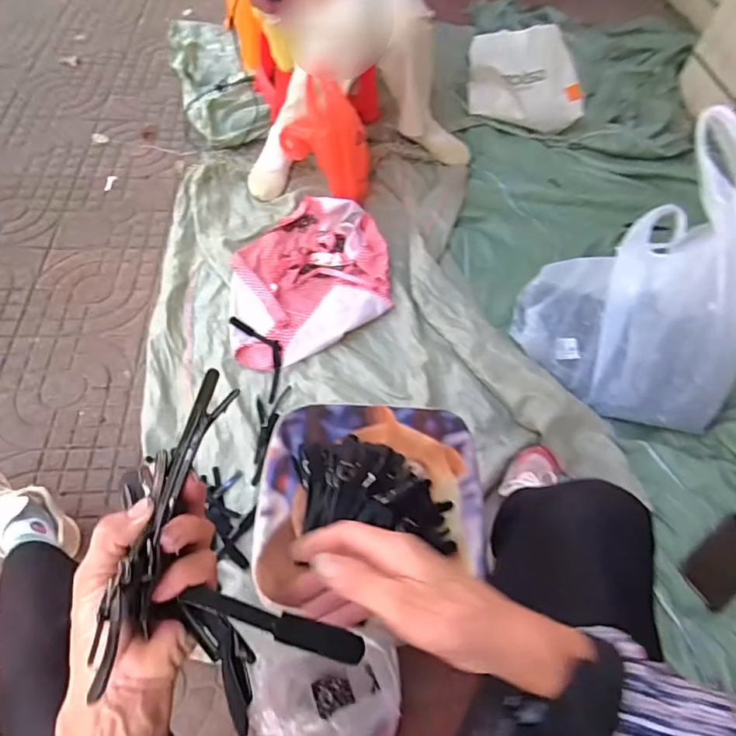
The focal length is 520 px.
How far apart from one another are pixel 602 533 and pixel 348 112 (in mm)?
1032

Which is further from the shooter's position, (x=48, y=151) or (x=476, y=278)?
(x=48, y=151)

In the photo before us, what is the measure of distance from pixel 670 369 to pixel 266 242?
2.930ft

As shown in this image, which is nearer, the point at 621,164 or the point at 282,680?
the point at 282,680

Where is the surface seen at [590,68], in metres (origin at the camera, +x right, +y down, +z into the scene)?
(0.800, -1.076, 1.868)

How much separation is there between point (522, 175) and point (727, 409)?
2.670 ft

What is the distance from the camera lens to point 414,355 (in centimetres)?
106.1

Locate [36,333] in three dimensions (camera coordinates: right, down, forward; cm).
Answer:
(-68.2, -7.1, 107.1)

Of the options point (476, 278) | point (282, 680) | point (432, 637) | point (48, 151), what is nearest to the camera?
point (432, 637)

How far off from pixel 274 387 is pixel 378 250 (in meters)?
0.404

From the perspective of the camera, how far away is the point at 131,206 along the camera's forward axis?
130.8 centimetres

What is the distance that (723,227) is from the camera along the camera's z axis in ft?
2.834

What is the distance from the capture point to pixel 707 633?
77.1 centimetres

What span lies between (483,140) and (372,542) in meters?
1.474

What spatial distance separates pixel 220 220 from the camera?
1.276m

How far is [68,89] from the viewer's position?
1603 mm

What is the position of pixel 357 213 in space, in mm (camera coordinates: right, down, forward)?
(-25, -373, 1258)

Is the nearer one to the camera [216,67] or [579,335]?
[579,335]

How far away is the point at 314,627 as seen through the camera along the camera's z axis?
1.025 feet

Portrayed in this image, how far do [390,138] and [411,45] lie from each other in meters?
0.425

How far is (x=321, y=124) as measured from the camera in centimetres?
117.1

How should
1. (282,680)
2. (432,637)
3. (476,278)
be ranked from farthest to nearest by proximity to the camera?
(476,278)
(282,680)
(432,637)

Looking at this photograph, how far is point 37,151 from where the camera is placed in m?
1.425
